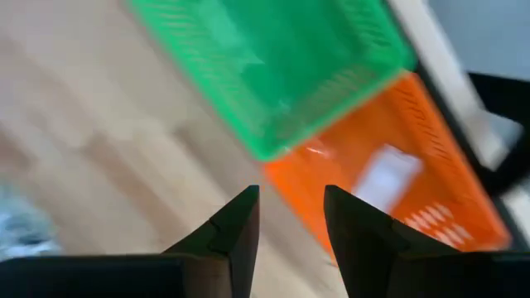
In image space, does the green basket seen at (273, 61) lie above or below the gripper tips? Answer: Above
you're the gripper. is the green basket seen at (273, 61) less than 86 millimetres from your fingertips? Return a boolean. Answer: False
